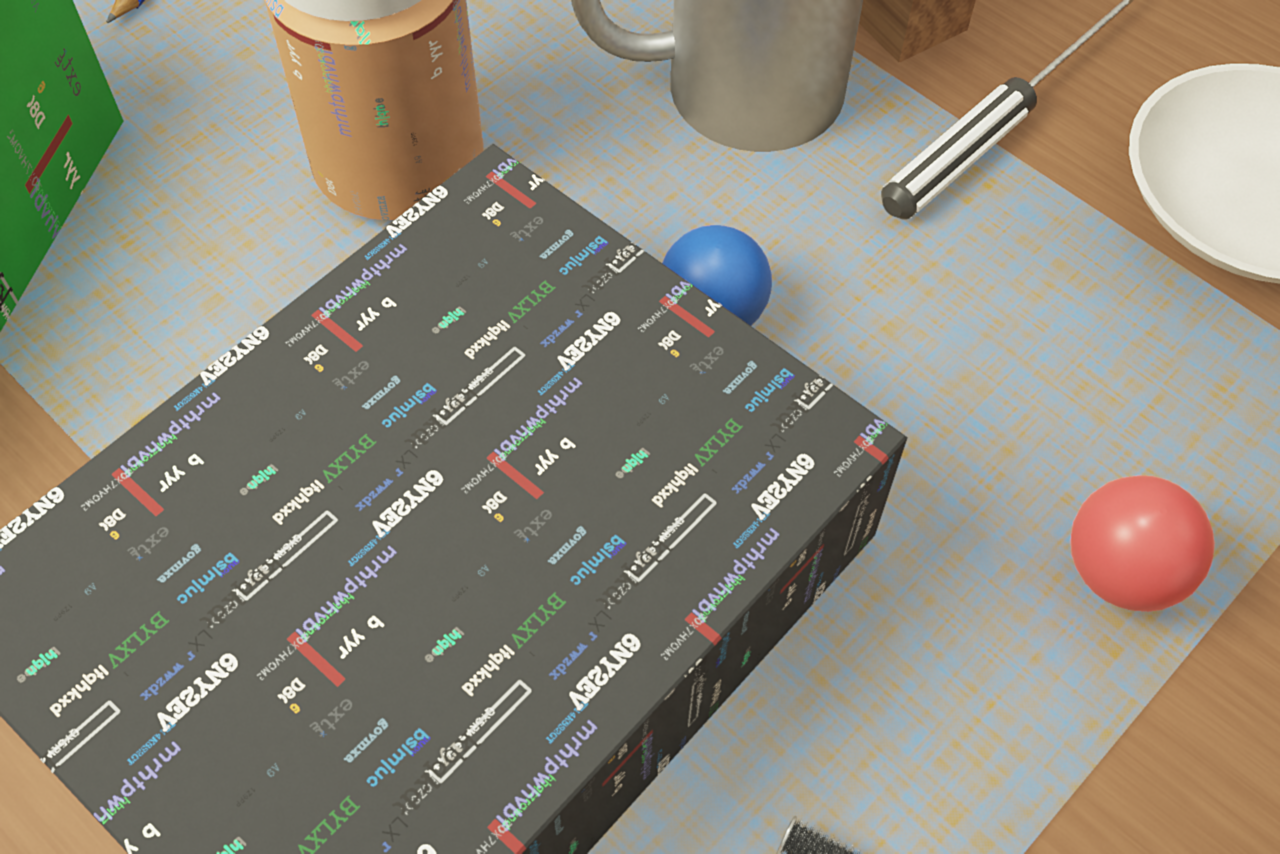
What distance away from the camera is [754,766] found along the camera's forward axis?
15.89 inches

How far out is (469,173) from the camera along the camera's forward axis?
0.44 metres

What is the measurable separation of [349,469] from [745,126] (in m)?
0.21

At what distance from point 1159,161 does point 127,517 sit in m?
0.37

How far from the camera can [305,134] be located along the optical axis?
1.576 feet

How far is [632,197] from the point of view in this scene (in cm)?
51.2

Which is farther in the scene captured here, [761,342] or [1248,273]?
[1248,273]

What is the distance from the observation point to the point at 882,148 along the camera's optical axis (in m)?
0.53

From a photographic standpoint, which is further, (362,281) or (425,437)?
(362,281)

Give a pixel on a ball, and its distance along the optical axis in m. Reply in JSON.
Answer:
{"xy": [1142, 543], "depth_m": 0.401}

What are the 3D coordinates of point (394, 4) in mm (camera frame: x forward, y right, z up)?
(422, -73, 125)

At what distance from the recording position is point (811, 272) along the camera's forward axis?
0.49m

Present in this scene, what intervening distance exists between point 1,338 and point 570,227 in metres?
0.20

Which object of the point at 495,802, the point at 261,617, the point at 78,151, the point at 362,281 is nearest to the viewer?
the point at 495,802

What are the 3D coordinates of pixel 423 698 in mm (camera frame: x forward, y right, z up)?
(350, -53, -66)

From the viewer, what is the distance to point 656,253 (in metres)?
0.50

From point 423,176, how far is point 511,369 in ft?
0.37

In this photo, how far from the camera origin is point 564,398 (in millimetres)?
396
